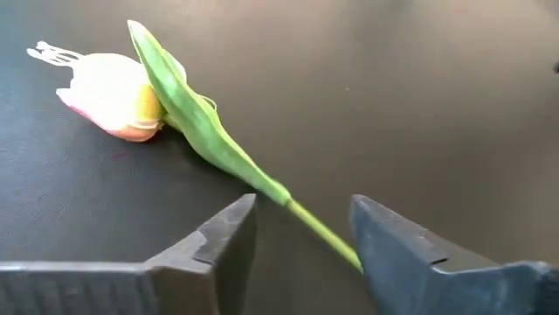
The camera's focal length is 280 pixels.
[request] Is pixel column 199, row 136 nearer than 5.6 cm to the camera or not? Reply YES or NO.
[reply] NO
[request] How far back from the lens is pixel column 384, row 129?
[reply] about 19.4 cm
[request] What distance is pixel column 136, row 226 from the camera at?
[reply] about 12.9 cm
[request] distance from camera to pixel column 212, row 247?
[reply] about 6.5 cm
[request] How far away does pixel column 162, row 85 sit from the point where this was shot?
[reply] about 11.8 cm
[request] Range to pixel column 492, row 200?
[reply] about 19.1 cm
